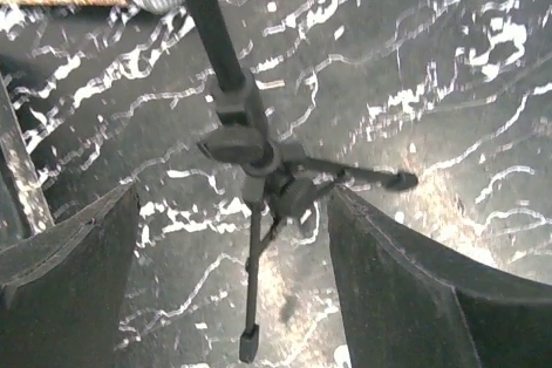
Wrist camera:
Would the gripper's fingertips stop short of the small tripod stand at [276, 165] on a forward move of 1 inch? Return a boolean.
true
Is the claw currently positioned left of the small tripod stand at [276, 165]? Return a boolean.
true
